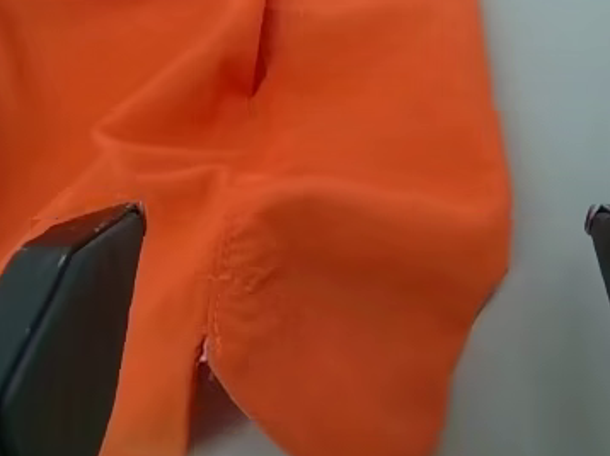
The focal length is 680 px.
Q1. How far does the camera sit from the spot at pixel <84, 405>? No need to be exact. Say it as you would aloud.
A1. Three inches.

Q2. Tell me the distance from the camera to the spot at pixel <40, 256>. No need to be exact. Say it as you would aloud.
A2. Three inches.

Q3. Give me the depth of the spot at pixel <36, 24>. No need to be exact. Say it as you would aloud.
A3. Seven inches.

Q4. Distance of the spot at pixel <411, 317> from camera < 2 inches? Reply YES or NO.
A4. NO.

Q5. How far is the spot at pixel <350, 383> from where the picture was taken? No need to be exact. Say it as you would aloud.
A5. Five inches.

